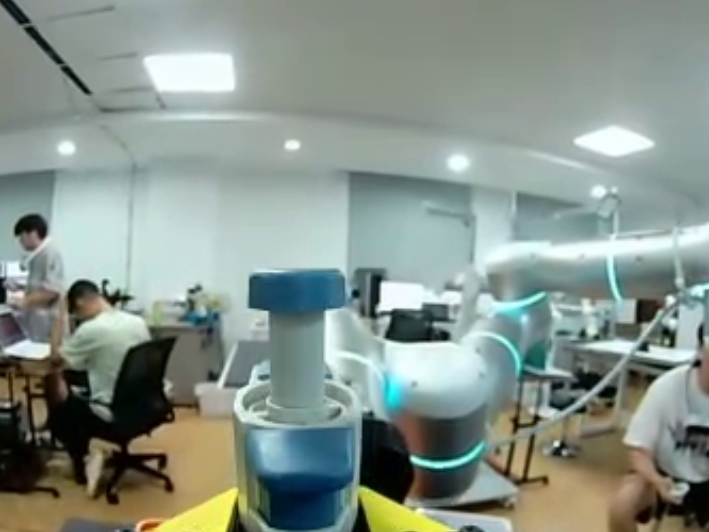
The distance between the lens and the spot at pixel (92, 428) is 1.93 m.
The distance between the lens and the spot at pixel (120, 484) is 2.07 m.
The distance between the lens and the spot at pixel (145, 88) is 3.05 m.
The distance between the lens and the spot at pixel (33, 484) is 1.80 m.
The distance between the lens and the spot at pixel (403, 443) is 0.27 m.
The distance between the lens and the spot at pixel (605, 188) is 5.25 m.
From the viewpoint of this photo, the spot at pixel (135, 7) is 1.92 m away.
